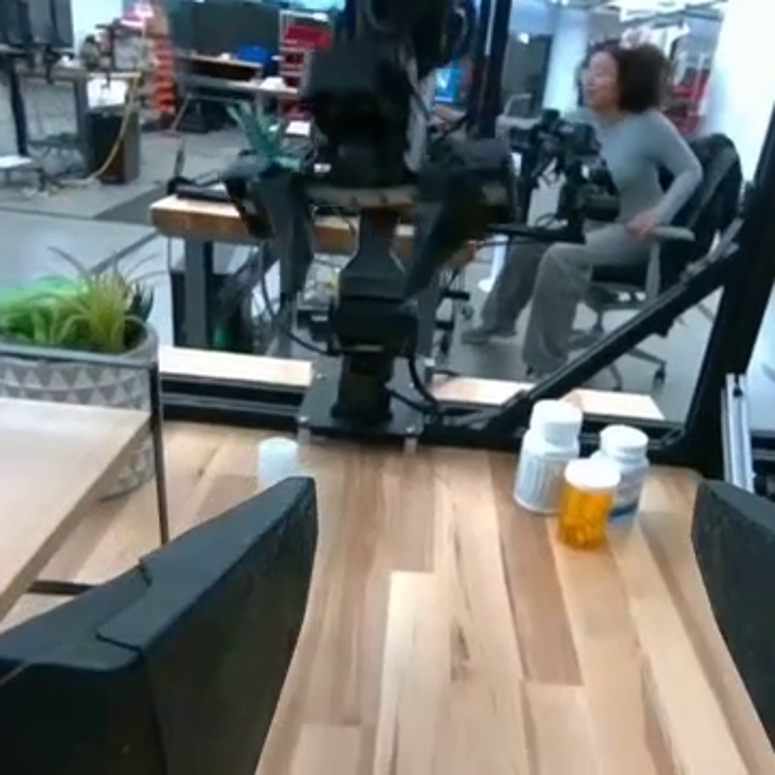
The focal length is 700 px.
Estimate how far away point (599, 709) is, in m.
0.45
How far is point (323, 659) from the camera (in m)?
0.46
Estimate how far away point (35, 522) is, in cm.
32.6
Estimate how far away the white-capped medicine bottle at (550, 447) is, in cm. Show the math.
Physical size: about 10.2 cm
Opposite edges: (530, 508), (565, 404)
Size in pixels = sqrt((565 - 530)^2 + (508 - 404)^2) = 110 px
Depth = focal length * physical size / size in pixels = 700 * 10.2 / 110 = 64.9 cm
